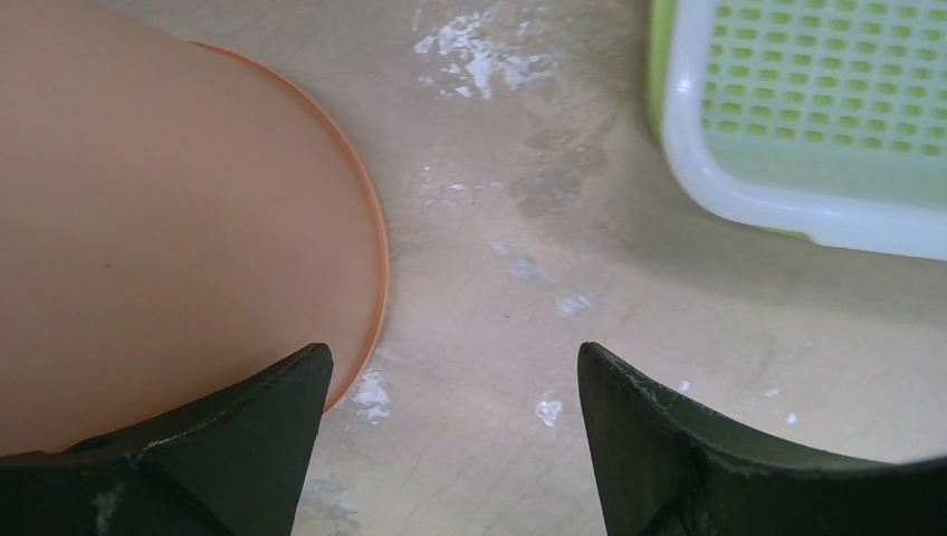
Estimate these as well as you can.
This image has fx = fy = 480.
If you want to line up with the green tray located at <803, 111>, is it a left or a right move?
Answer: Right.
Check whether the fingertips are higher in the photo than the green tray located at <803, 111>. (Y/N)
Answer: N.
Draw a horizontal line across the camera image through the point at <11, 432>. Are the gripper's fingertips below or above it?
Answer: Above.
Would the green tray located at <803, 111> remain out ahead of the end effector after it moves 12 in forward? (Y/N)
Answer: N.
